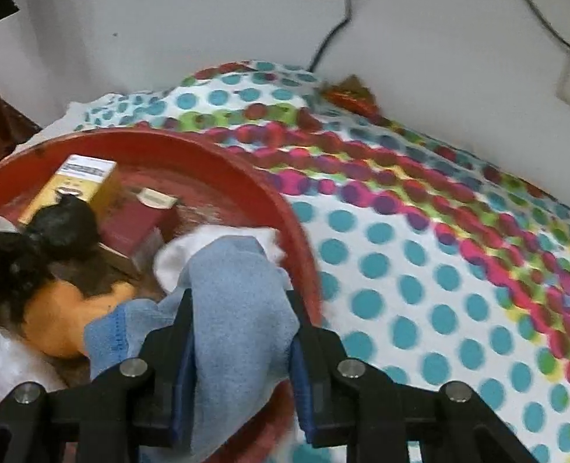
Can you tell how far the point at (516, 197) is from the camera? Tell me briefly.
34 centimeters or so.
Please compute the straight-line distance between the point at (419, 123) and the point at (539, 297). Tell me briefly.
Looks like 25 centimeters.
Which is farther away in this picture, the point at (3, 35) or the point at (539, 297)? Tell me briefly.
I think the point at (3, 35).
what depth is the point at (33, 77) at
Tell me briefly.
Estimated at 94 centimeters.
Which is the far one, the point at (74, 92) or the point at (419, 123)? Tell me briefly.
That would be the point at (74, 92).
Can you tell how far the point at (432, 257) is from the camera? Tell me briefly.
It's roughly 28 centimeters from the lens.
